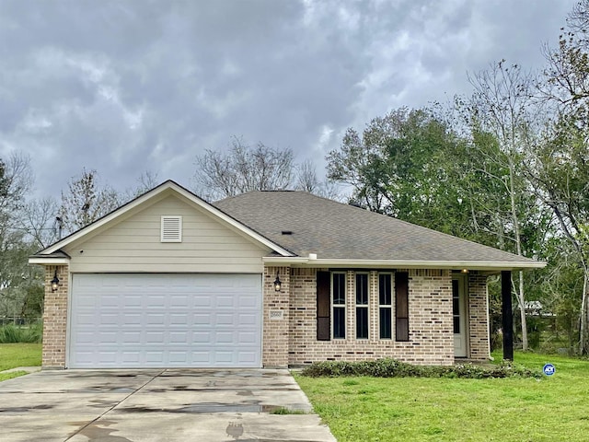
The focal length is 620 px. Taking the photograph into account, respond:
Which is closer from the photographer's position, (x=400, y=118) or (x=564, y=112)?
(x=564, y=112)

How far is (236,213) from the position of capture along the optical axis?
679 inches

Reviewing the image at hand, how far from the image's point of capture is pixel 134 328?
13.6 metres

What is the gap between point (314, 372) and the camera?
12.3 metres

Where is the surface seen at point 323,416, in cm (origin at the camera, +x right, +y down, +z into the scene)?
(36, 243, 773)

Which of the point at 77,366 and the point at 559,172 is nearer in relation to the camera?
the point at 77,366

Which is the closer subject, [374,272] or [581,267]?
[374,272]

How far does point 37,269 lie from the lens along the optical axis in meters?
33.6

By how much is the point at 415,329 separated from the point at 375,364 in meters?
2.02

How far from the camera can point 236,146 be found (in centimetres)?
3772

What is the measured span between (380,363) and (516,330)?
1429 cm

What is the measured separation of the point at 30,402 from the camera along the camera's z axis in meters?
8.94

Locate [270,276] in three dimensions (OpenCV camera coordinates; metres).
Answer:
(-0.54, 1.23, 13.78)

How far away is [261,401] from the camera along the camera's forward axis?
29.4 ft

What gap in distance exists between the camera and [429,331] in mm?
14336

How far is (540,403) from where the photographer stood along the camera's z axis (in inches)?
351

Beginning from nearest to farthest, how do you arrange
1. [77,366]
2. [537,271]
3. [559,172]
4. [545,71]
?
1. [77,366]
2. [545,71]
3. [559,172]
4. [537,271]

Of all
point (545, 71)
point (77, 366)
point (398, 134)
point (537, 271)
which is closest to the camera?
point (77, 366)

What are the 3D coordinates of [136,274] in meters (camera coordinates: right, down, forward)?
(-3.48, 1.19, 13.73)

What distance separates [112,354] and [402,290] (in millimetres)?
6664

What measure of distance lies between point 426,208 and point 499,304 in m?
8.05

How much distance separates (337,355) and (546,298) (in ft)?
41.7

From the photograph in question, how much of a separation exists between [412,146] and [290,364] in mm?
22379
